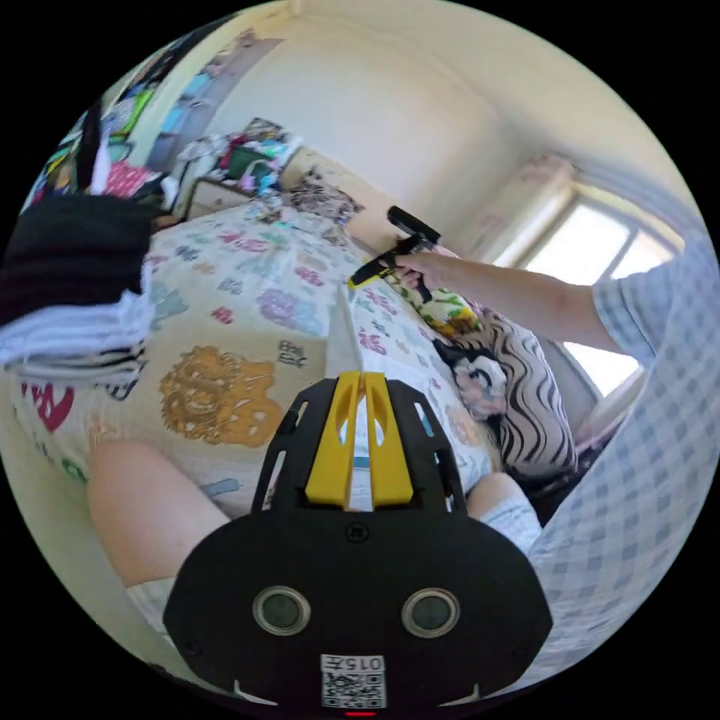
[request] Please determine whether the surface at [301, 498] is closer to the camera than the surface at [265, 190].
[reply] yes
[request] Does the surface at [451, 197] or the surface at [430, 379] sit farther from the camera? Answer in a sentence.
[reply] Of the surface at [451, 197] and the surface at [430, 379], the more distant from the viewpoint is the surface at [451, 197].
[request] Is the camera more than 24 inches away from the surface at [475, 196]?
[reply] yes
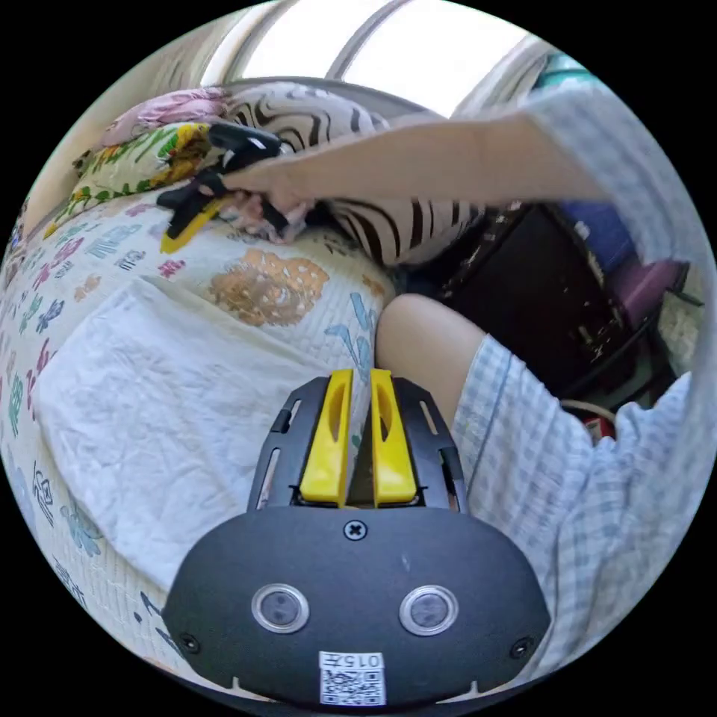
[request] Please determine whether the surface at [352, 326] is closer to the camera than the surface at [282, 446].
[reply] no
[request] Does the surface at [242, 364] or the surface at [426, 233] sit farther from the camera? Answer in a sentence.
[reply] Of the surface at [242, 364] and the surface at [426, 233], the more distant from the viewpoint is the surface at [426, 233].
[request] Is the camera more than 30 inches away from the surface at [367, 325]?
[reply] no
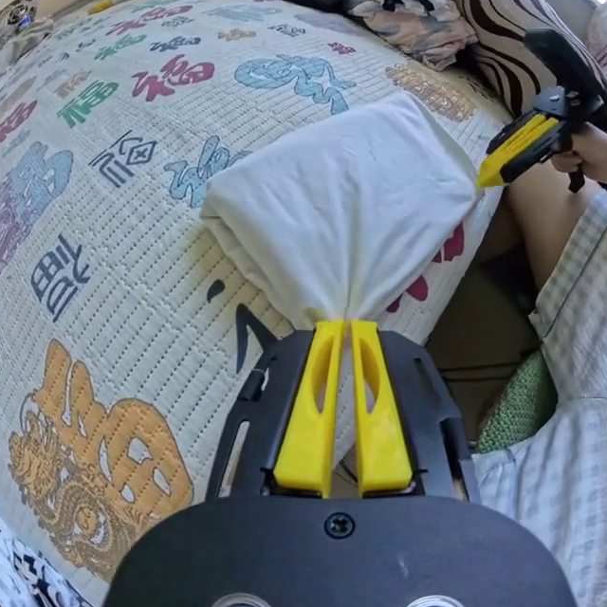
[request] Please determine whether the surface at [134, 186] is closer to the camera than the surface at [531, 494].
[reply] no
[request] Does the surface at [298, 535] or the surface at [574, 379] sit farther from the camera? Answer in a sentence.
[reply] Of the surface at [298, 535] and the surface at [574, 379], the more distant from the viewpoint is the surface at [574, 379].
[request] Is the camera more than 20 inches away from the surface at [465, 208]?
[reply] no
